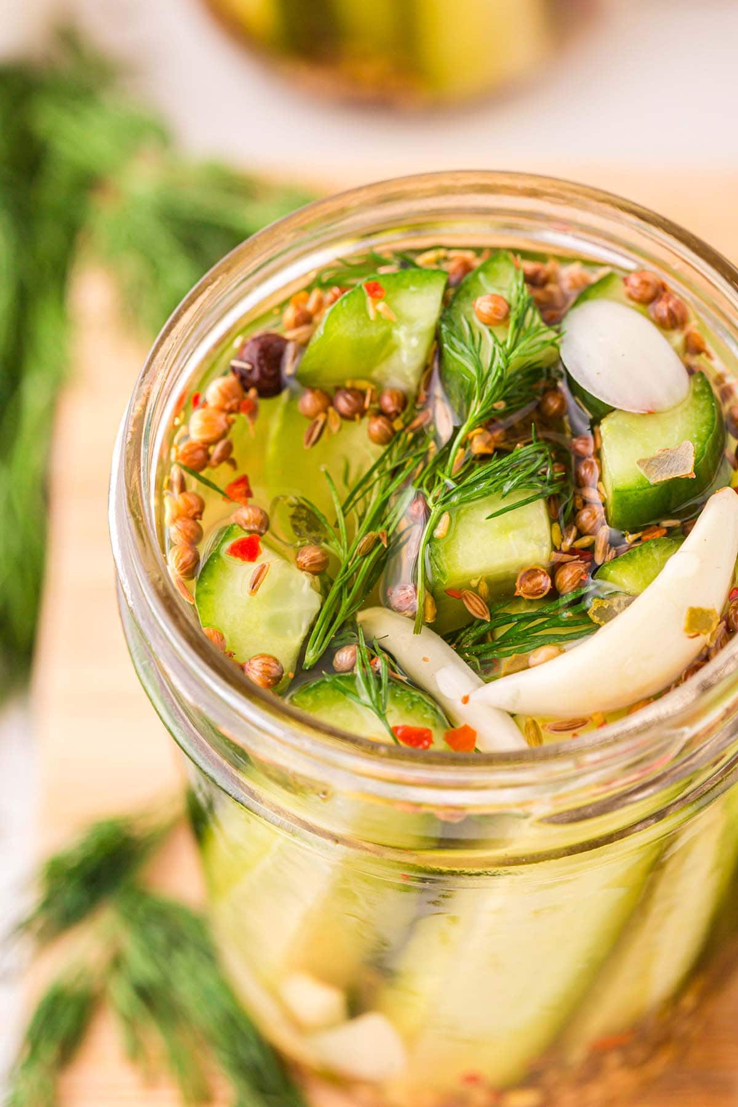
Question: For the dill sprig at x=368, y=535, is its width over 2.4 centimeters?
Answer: no

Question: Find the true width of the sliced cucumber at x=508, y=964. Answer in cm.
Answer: approximately 2.3 centimeters

